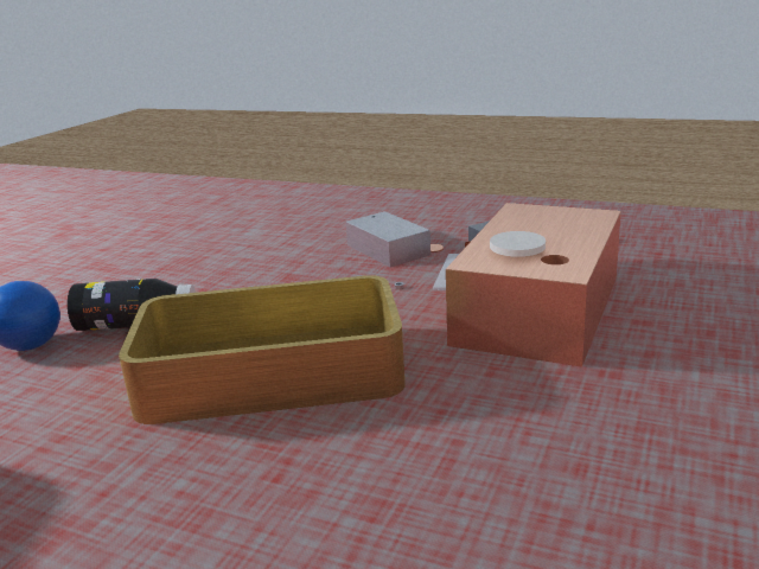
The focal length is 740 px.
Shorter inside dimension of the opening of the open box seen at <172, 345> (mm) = 114
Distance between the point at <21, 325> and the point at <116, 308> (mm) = 84
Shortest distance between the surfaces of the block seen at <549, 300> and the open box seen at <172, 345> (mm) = 47
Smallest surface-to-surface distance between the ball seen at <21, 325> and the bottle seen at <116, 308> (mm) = 7
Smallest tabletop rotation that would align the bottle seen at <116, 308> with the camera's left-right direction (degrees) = 2
